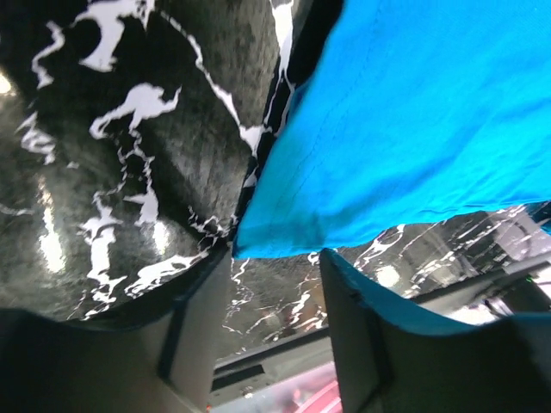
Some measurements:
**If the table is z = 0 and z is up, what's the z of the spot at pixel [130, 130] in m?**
Approx. 0.000 m.

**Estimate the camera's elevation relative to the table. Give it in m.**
Approx. 0.079 m.

